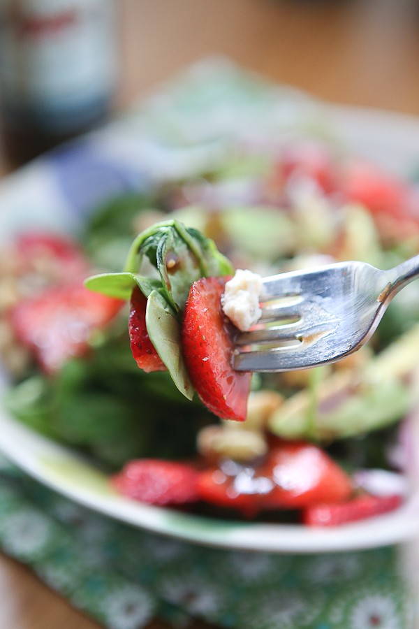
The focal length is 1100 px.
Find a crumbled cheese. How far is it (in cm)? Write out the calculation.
Position in the image: (242, 299)
Edges: (241, 329), (244, 270)
Apparent span = sqrt((244 - 241)^2 + (329 - 270)^2) = 59 px
Physical span: about 1.4 cm
Distance = focal length * physical span / apparent span = 1100 * 1.4 / 59 = 26.1 cm
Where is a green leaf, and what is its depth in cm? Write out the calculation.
Position in the image: (167, 341)
Edges: (151, 293), (188, 398)
Apparent span = sqrt((188 - 151)^2 + (398 - 293)^2) = 111 px
Physical span: about 2.5 cm
Distance = focal length * physical span / apparent span = 1100 * 2.5 / 111 = 24.8 cm
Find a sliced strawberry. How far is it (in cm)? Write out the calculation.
Position in the image: (277, 481)
Edges: (197, 489), (346, 474)
Apparent span = sqrt((346 - 197)^2 + (489 - 474)^2) = 150 px
Physical span: about 4.5 cm
Distance = focal length * physical span / apparent span = 1100 * 4.5 / 150 = 33.0 cm
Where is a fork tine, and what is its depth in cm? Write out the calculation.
Position in the image: (284, 357)
Edges: (234, 364), (350, 347)
Apparent span = sqrt((350 - 234)^2 + (364 - 347)^2) = 117 px
Physical span: about 2.8 cm
Distance = focal length * physical span / apparent span = 1100 * 2.8 / 117 = 26.3 cm
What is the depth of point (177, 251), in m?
0.259
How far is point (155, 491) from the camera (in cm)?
32.8
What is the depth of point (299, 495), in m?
0.326
